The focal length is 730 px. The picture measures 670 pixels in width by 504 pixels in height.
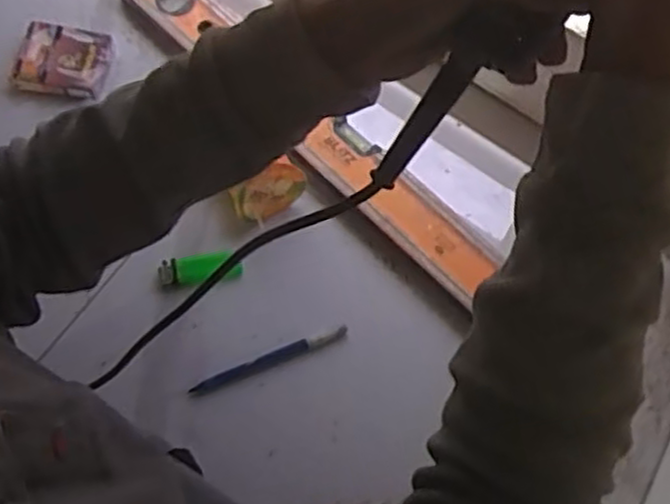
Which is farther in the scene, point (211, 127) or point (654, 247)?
point (211, 127)

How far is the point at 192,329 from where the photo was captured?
2.163 ft

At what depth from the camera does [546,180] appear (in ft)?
1.00

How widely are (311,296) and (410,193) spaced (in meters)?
0.13

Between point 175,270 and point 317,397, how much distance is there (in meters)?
0.18

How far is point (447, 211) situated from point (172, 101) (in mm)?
380

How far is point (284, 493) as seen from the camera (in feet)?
1.98

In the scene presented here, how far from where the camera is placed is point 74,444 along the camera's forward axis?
0.986 ft

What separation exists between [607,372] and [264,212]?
0.43 m

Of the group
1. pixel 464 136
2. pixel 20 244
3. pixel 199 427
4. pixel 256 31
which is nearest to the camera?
pixel 256 31

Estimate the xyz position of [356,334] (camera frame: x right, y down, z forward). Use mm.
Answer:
(20, 74, 652)

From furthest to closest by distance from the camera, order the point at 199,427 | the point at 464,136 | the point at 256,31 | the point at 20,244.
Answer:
the point at 464,136
the point at 199,427
the point at 20,244
the point at 256,31

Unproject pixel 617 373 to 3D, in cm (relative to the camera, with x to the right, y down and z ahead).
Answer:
(11.4, 4.9, 29.3)

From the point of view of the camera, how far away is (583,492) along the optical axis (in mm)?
297

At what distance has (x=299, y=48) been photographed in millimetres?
334

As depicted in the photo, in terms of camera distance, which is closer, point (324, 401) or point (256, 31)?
point (256, 31)

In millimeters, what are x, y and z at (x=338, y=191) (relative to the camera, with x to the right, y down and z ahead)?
(4, -57, 692)

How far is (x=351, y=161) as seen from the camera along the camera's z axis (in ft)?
2.27

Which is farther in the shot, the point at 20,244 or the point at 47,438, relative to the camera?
the point at 20,244

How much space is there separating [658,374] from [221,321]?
394 millimetres

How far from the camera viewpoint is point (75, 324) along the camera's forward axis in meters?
0.67

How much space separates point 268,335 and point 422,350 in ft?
0.46

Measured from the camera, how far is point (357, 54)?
0.34 meters
